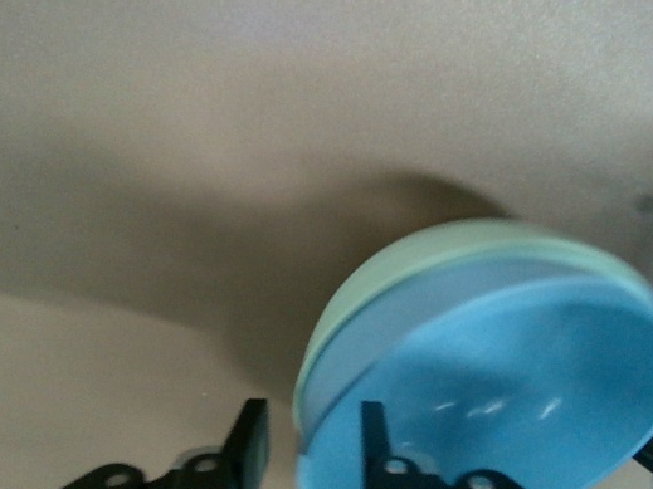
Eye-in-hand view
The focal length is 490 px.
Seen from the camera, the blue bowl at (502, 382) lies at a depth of 21.1 cm.
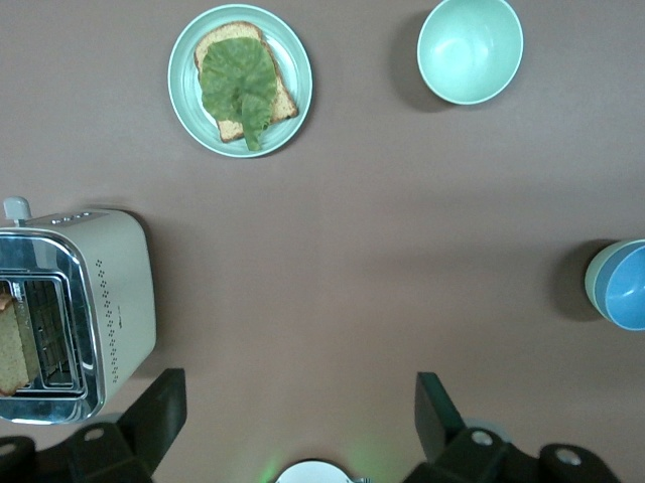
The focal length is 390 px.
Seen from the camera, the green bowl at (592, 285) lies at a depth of 57.8 cm.
